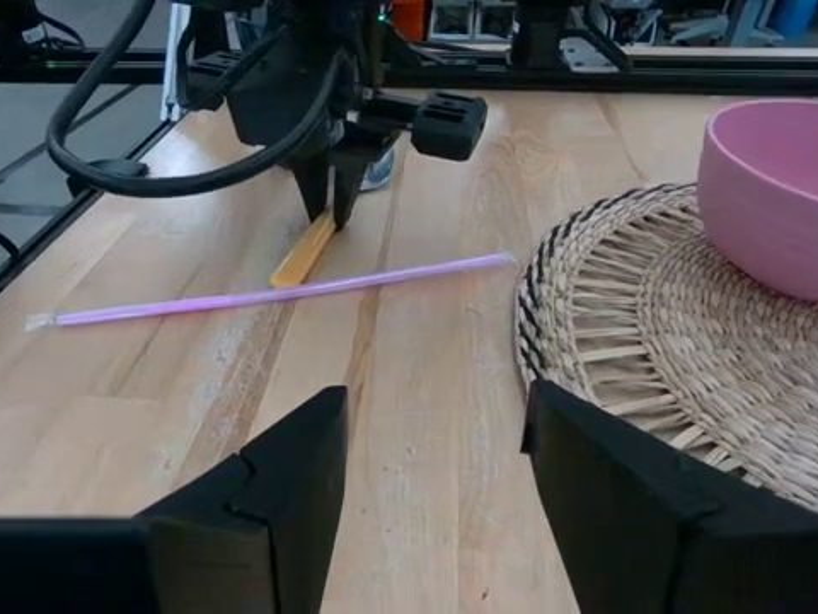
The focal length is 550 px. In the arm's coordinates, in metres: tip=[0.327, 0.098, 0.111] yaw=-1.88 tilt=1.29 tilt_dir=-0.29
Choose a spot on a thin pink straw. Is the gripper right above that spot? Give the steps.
Thin pink straw: at (184, 306)
Where the gripper would land: below the image
Error right in the image ≈ -0.130 m
Error up in the image ≈ 0.183 m
Image right, in the arm's axes = (cos(yaw), sin(yaw)) = (cos(-1.88), sin(-1.88)) = (-0.304, -0.953)
Image up, in the arm's axes = (-sin(yaw), cos(yaw)) = (0.953, -0.304)
Move = error right · image right + error up · image up = -0.130 · (-0.304, -0.953) + 0.183 · (0.953, -0.304) = (0.214, 0.068) m
Target = tip + move = (0.327, 0.098) + (0.214, 0.068) = (0.541, 0.166) m
Length of the move = √(0.214² + 0.068²) = 0.225 m
Lined up (within 0.02 m)? 0.225 ≥ 0.02, so no
